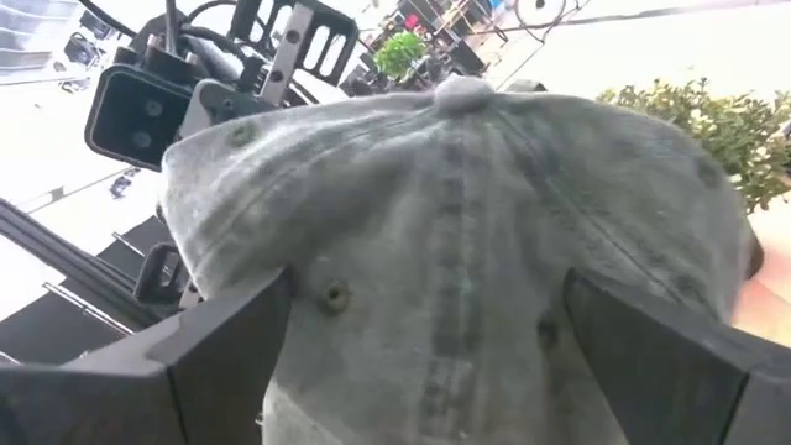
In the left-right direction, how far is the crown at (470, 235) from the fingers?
Right 8 mm.
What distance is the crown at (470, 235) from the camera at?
Approximately 99 mm.
